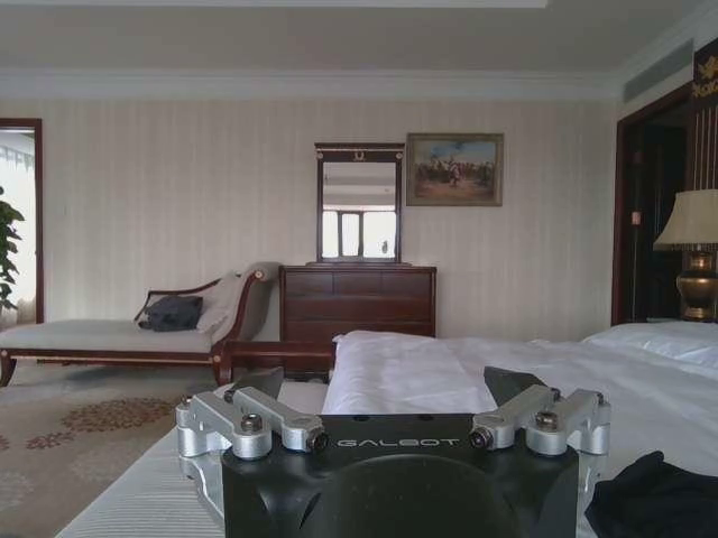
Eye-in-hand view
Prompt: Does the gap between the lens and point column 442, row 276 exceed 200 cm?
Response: yes

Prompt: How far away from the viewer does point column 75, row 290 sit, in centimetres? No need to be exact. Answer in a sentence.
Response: Looking through the camera, point column 75, row 290 is about 373 cm away.

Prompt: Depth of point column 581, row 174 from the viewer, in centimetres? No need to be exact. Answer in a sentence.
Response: Seen from the camera, point column 581, row 174 lies at a depth of 370 cm.

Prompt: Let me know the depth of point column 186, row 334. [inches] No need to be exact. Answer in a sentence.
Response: Point column 186, row 334 has a depth from the camera of 121 in.

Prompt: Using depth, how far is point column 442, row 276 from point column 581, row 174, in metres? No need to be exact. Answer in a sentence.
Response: As the crow flies, point column 442, row 276 to point column 581, row 174 is 1.45 m.

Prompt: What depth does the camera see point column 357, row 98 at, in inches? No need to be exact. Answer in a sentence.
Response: The distance from the camera to point column 357, row 98 is 145 in.

